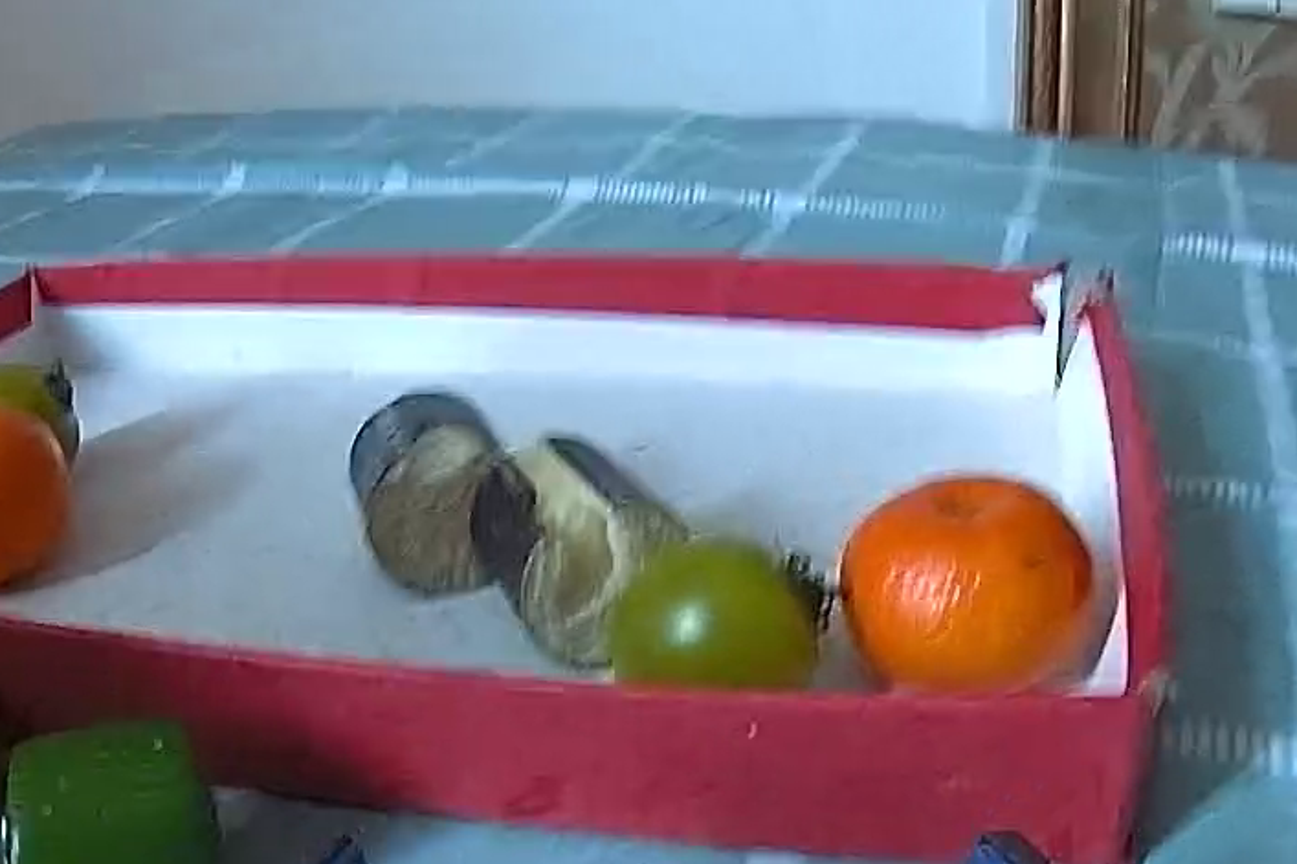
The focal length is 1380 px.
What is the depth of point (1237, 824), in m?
0.208
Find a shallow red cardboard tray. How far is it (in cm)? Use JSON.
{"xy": [736, 769], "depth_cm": 19.9}
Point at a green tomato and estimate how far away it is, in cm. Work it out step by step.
Location: (716, 611)
Edge pixels: (613, 608), (816, 616)
Size in pixels = √((816 − 613)² + (616 − 608)²) = 203 px
Physical size ≈ 3.4 cm
Distance from the camera = focal length × physical size ÷ size in pixels = 1380 × 3.4 ÷ 203 = 23.1 cm
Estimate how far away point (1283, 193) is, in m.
0.559
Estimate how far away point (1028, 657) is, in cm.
22.6
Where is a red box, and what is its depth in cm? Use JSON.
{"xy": [756, 389], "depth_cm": 35.9}
